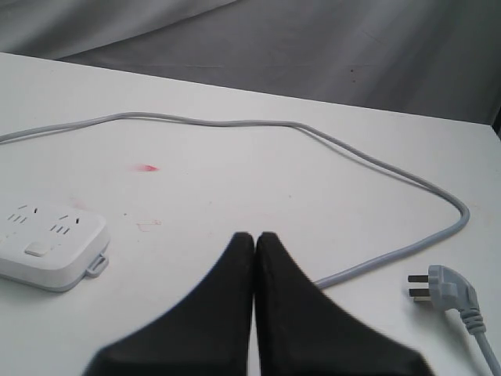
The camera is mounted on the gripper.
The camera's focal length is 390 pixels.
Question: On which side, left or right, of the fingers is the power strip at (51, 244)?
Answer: Going by the photo, left.

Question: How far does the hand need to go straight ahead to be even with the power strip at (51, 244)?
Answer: 0.179m ahead.

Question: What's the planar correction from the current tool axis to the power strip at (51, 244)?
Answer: Move 0.161m left and 0.092m down.

